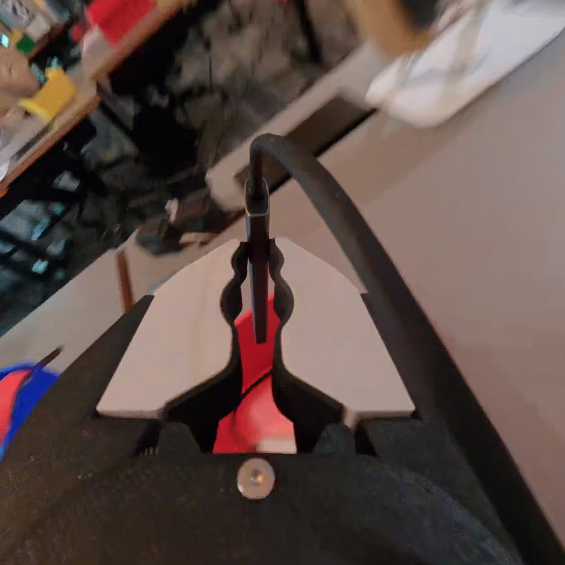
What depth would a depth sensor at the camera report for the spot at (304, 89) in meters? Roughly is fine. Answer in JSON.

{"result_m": 1.9}

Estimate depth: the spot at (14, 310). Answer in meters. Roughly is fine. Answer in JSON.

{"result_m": 2.2}

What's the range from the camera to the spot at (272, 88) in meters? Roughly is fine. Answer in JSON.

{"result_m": 2.0}

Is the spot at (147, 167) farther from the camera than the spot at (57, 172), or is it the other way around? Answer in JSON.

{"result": "spot at (147, 167)"}

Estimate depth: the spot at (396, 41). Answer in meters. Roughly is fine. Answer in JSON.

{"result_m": 0.3}

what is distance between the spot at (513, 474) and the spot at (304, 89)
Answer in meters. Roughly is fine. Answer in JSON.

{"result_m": 2.2}

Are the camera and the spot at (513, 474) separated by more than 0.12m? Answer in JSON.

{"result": false}

